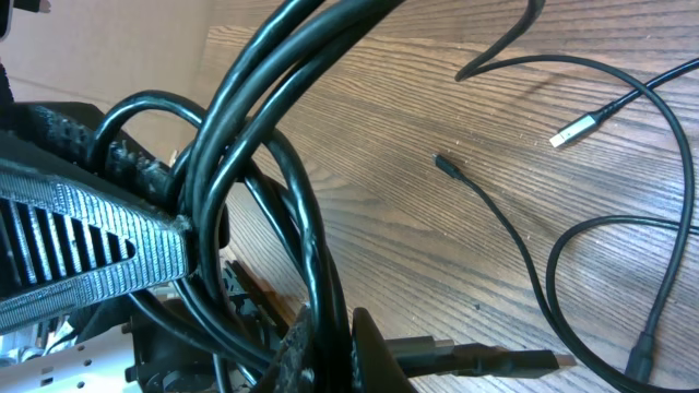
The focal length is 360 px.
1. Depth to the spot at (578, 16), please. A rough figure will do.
251 millimetres.
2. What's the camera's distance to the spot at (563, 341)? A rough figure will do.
236 millimetres.
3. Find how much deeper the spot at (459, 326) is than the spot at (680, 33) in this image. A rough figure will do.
80 millimetres.
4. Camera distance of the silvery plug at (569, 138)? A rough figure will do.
239 millimetres.
